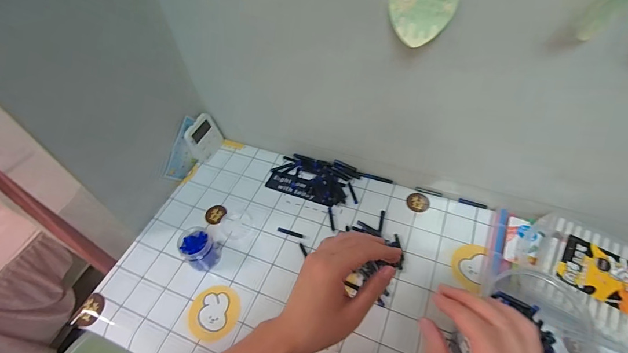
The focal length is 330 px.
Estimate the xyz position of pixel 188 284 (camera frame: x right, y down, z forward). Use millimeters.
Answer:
(-199, 171, 521)

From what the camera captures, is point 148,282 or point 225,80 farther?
point 225,80

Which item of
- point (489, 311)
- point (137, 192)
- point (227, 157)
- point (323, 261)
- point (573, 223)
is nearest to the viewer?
point (489, 311)

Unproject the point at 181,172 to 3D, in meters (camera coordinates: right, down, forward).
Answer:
(-0.263, -0.007, 0.653)

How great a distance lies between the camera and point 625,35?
1.053ft

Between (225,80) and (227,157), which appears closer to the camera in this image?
(225,80)

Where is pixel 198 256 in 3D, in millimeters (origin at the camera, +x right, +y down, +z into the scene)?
(-176, 121, 502)

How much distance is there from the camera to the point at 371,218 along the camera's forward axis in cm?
57.7

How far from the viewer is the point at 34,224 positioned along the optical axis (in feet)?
2.803

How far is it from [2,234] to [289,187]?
82.2cm

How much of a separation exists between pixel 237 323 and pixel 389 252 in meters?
0.262

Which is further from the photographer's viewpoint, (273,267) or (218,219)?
(218,219)

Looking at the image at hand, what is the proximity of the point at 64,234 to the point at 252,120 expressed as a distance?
1.962 feet

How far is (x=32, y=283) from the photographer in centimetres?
86.7

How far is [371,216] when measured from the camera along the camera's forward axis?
580 millimetres

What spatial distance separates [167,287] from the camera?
523mm

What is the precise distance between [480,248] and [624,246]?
0.616ft

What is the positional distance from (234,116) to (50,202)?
26.65 inches

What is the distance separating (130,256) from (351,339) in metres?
0.386

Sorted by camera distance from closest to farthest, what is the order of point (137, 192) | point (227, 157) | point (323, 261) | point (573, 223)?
point (323, 261), point (573, 223), point (137, 192), point (227, 157)

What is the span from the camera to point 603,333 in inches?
16.53

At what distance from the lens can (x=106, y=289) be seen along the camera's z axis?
1.723ft

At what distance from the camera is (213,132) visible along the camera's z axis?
2.263 ft
